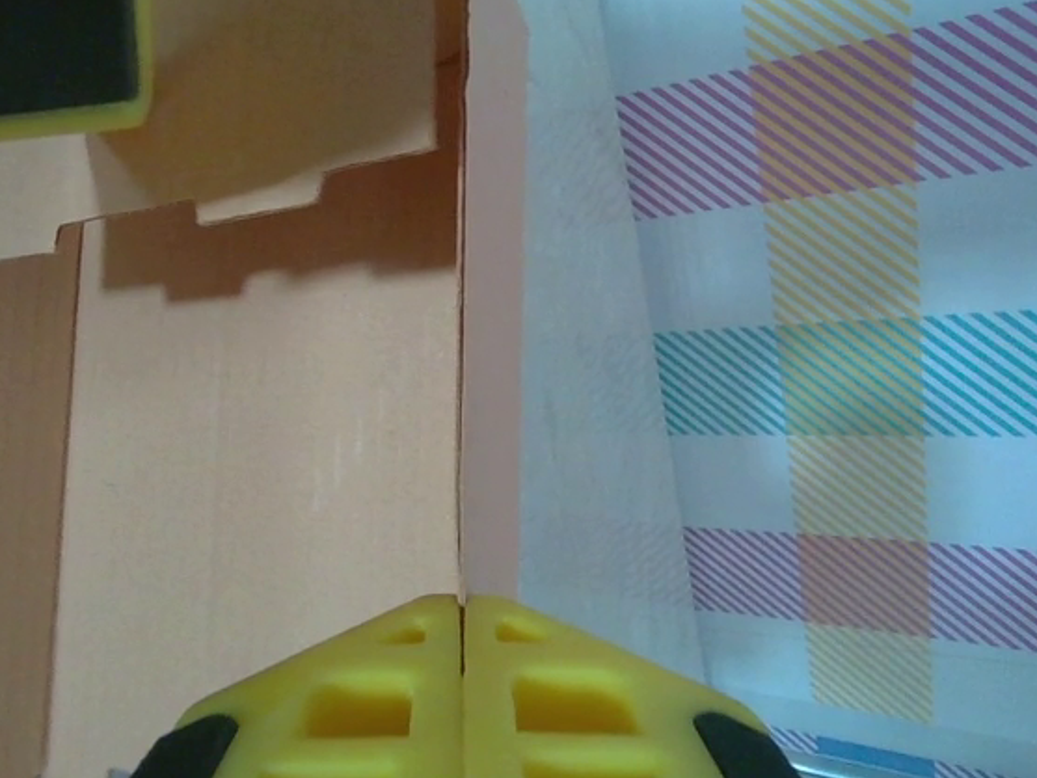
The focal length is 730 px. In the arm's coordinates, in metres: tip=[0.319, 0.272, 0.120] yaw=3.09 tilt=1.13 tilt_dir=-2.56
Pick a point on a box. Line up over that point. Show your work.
Box: pixel (187, 430)
Where the gripper would land: (10, 567)
Error right in the image ≈ 0.020 m
Error up in the image ≈ 0.027 m
Image right, in the arm's axes = (cos(yaw), sin(yaw)) = (cos(3.09), sin(3.09)) = (-0.999, 0.052)
Image up, in the arm's axes = (-sin(yaw), cos(yaw)) = (-0.052, -0.999)
Move = error right * image right + error up * image up = 0.020 * (-0.999, 0.052) + 0.027 * (-0.052, -0.999) = (-0.021, -0.026) m
New position = tip + move = (0.319, 0.272) + (-0.021, -0.026) = (0.298, 0.246) m
Length of the move = sqrt((-0.021)^2 + (-0.026)^2) = 0.033 m
Lined up before moving (within 0.02 m)? 0.033 >= 0.02, so no
